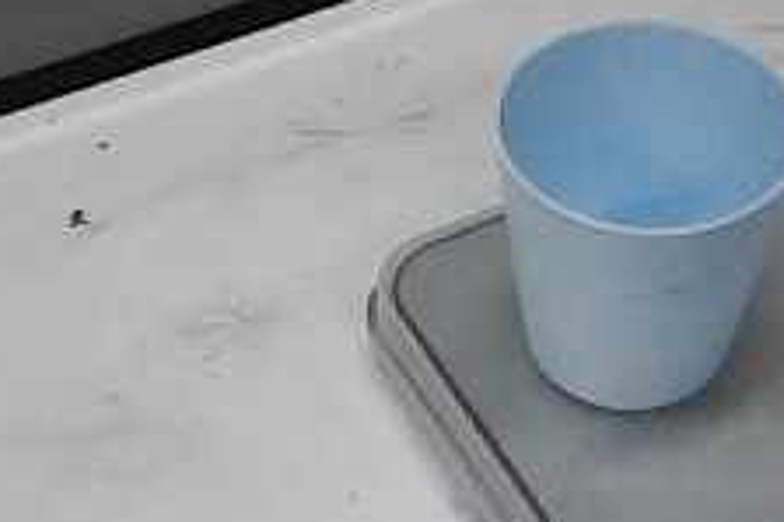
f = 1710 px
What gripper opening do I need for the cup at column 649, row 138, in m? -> To grasp the cup at column 649, row 138, the gripper must open about 0.063m.
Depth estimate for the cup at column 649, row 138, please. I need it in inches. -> Along the camera's viewing axis, the cup at column 649, row 138 is 17.8in out.
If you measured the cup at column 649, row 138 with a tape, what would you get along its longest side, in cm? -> The longest side of the cup at column 649, row 138 is approximately 10.0cm.
